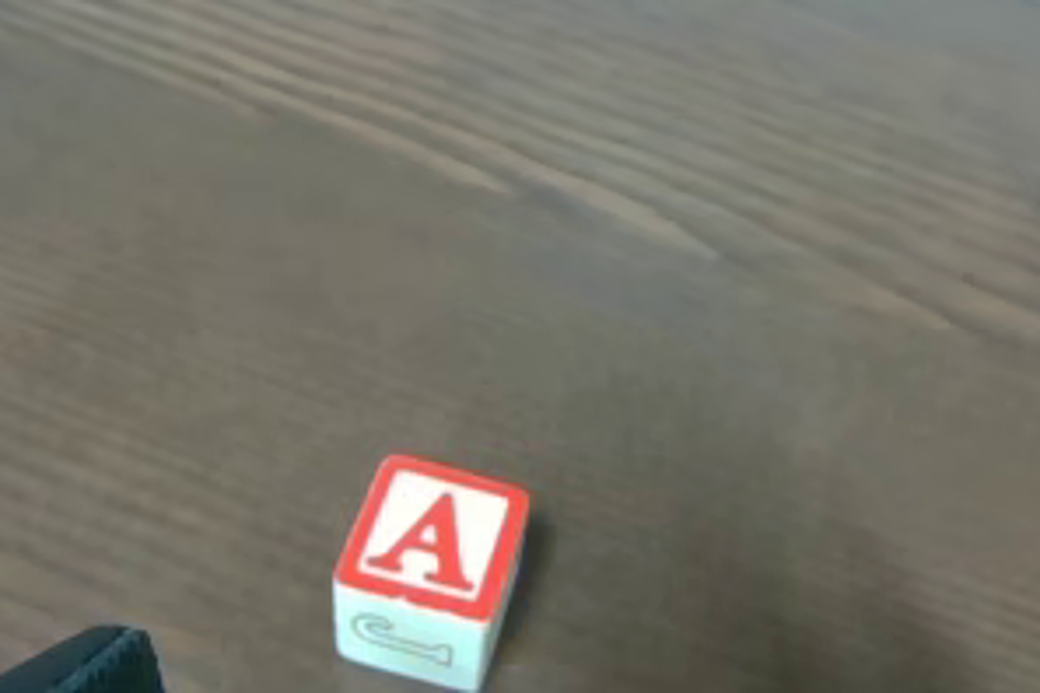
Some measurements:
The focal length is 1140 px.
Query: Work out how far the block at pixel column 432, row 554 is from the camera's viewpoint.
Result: 212 mm
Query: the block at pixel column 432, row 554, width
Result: 32 mm
